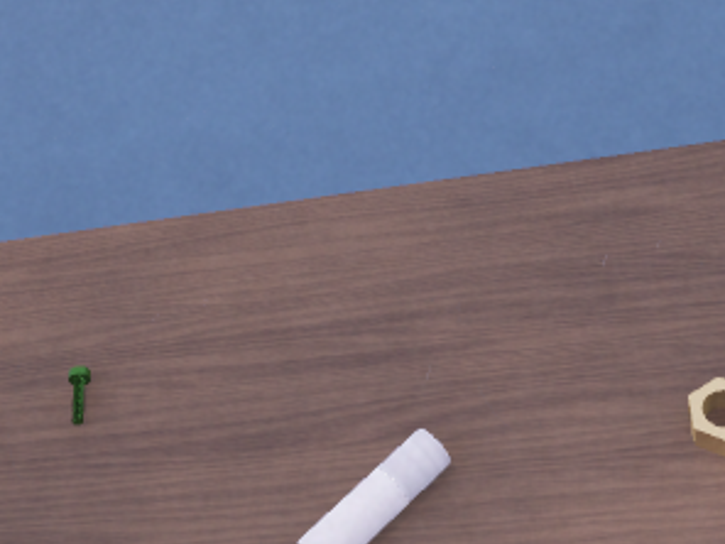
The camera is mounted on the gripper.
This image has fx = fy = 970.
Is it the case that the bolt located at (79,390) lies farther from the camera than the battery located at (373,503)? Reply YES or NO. YES.
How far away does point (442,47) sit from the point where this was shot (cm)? Estimated at 151.9 centimetres.
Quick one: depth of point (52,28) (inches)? Depth: 73.1 inches.
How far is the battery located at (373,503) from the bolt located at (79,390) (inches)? Straight line: 5.0 inches.
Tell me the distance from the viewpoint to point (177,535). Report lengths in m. Estimated at 0.314 metres.
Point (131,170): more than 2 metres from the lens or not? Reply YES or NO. NO.
